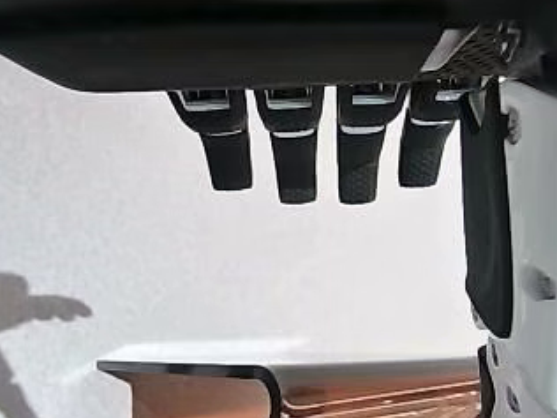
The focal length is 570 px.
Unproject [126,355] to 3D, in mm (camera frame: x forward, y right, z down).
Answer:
(656, -174, 169)

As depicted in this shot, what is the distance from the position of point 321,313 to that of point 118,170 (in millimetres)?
367

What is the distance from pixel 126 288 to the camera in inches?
27.22

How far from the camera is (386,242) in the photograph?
1026mm

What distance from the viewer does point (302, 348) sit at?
2.709 feet

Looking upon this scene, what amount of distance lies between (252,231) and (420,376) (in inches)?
16.93

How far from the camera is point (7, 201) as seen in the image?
25.64 inches

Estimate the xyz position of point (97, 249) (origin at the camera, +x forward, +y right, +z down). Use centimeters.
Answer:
(68.9, -21.4, 5.0)

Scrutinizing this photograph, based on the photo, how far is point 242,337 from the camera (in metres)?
0.77

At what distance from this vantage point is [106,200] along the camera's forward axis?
2.380 ft

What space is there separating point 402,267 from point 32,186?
0.64 meters

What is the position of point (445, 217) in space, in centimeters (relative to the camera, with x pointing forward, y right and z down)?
(116.3, 34.9, 2.0)

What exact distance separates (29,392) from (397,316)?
23.88 inches

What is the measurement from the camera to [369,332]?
0.92 metres

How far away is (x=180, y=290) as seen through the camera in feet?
2.43

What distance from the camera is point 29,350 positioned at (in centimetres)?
59.5
